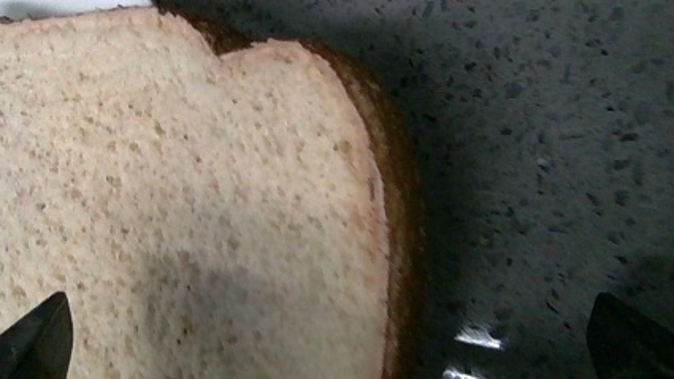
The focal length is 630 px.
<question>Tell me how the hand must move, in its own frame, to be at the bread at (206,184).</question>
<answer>Left: 0.02 metres; up: 0.01 metres; forward: 0.02 metres.</answer>
